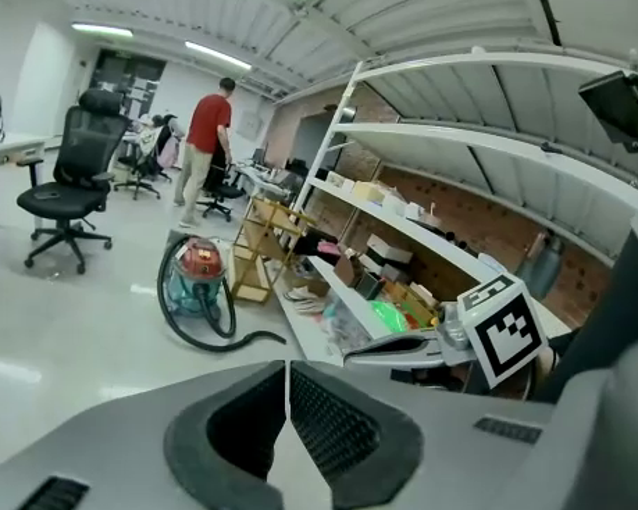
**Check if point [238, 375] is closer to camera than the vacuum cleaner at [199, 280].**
Yes.

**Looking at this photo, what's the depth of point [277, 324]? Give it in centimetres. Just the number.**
148.8

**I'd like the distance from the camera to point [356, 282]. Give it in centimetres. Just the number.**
107.5

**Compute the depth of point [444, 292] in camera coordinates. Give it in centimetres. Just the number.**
125.2

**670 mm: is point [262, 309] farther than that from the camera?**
Yes.

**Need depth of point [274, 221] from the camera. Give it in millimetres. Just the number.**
1318

